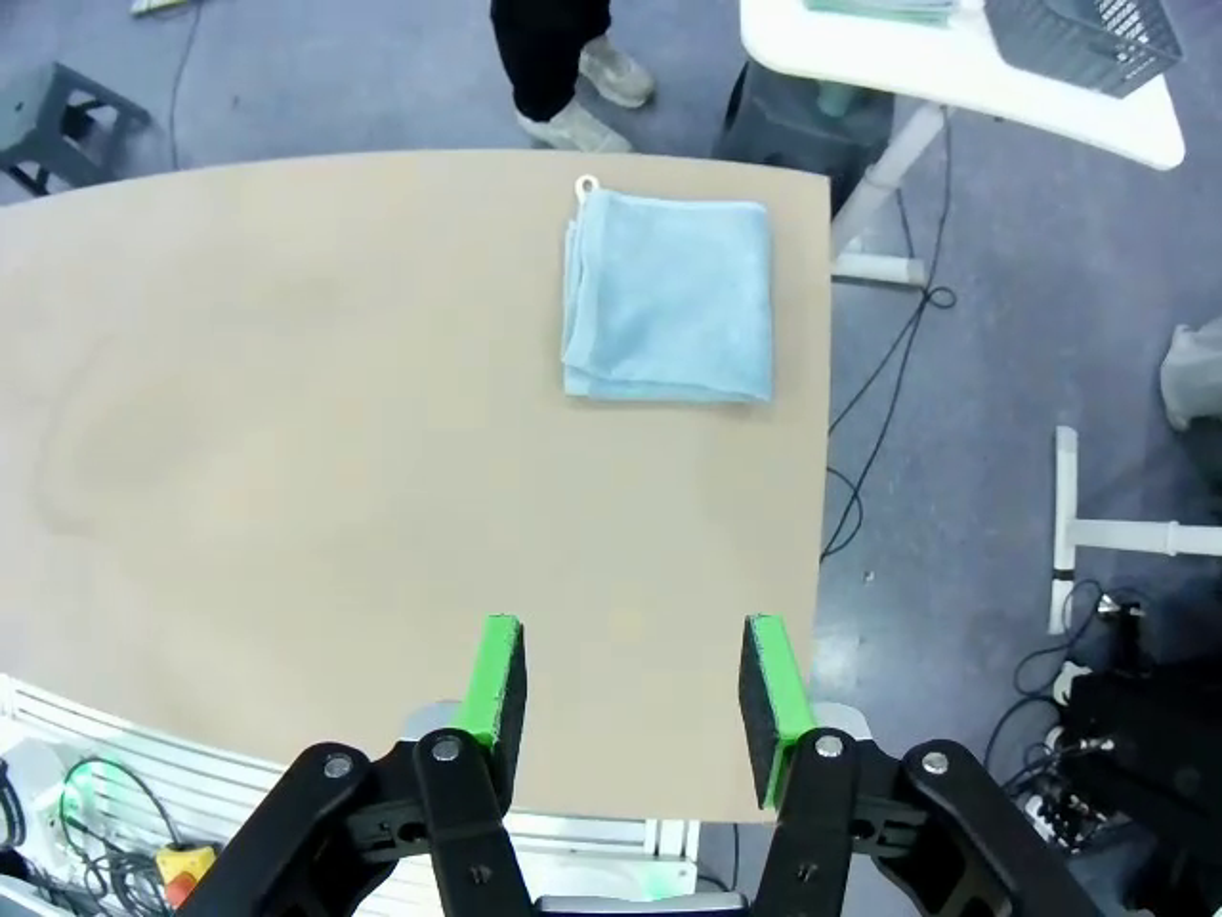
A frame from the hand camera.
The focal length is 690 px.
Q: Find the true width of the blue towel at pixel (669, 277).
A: 171 millimeters
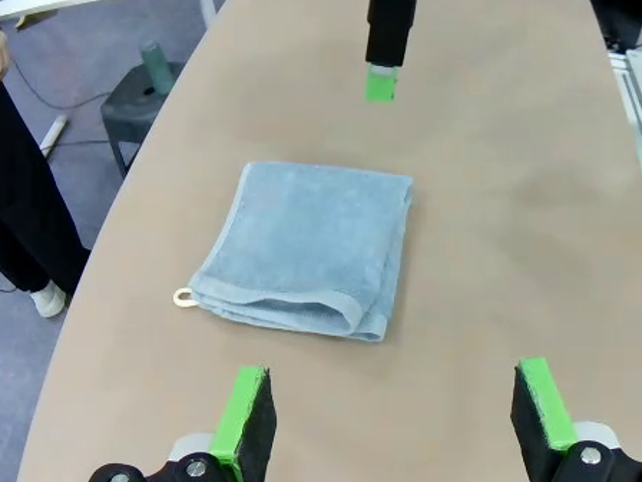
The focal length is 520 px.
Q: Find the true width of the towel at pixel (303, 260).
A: 181 millimeters
